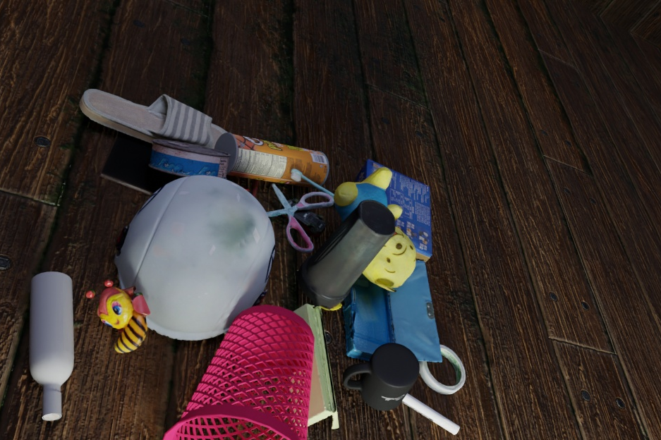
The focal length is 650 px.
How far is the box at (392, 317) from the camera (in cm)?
117.5
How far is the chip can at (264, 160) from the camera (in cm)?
121.1
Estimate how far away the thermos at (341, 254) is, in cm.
106.5
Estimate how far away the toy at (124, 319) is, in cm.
89.3
